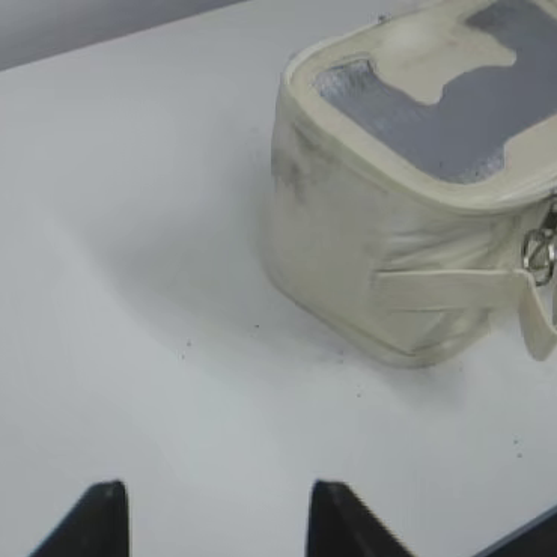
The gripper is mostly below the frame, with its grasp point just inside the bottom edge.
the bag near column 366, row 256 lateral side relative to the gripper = right
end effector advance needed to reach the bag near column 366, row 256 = 28.1 centimetres
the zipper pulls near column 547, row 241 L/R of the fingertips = right
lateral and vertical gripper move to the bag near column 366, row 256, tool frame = right: 8.5 centimetres / down: 2.9 centimetres
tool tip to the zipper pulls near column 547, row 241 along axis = 27.1 centimetres
